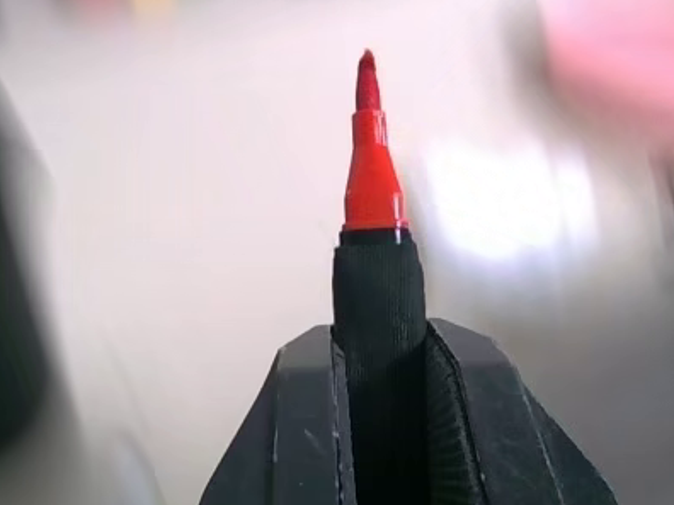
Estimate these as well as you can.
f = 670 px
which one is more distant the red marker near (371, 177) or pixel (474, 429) the red marker near (371, 177)
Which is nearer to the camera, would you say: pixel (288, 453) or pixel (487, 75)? pixel (288, 453)
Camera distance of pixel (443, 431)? about 77mm
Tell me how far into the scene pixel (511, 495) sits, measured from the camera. about 61mm
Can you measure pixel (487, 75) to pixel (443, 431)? about 375mm
